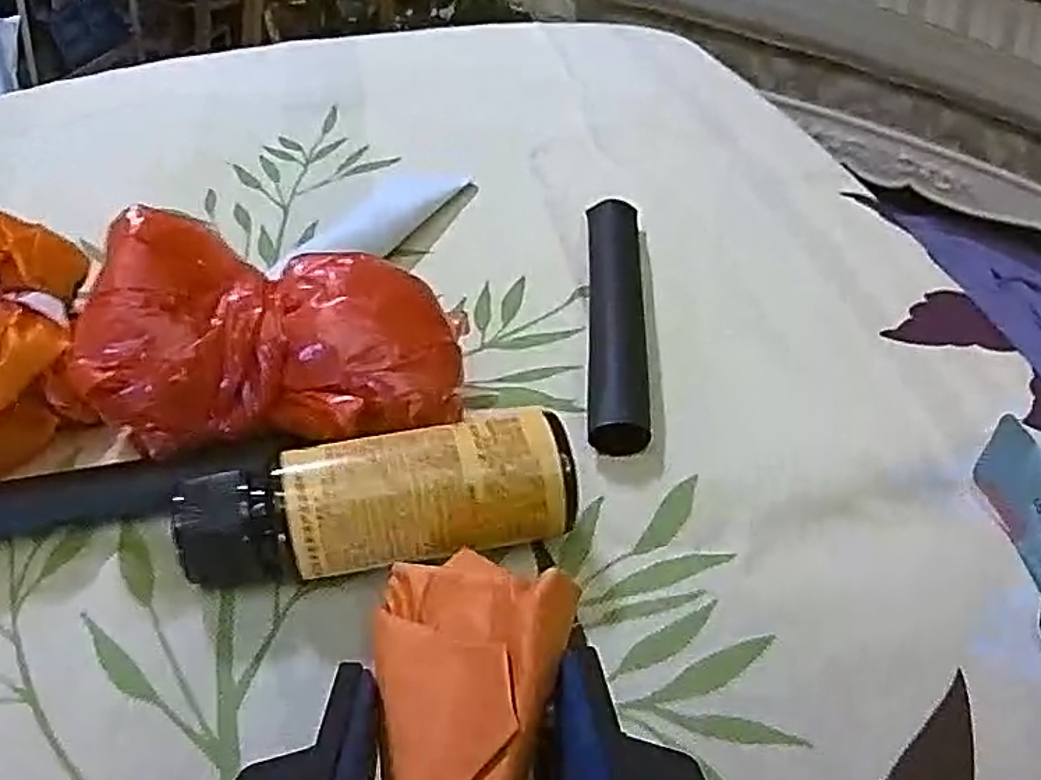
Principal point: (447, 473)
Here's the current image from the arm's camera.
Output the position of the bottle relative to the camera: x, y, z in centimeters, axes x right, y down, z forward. (0.5, 0.0, 14.8)
